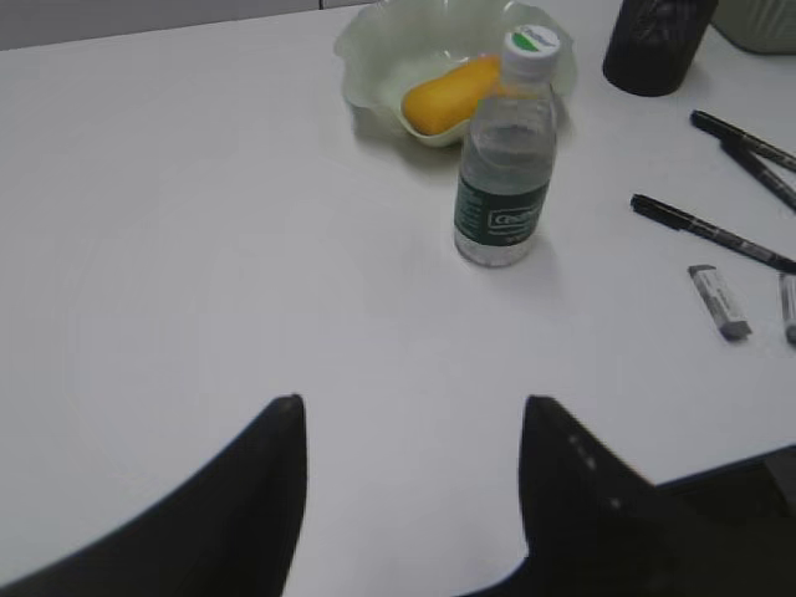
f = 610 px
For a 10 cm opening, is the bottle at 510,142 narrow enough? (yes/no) yes
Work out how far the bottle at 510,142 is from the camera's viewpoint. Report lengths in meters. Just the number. 0.368
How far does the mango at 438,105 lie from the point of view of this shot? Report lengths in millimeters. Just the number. 503
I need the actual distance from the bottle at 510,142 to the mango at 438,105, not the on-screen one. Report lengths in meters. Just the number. 0.152
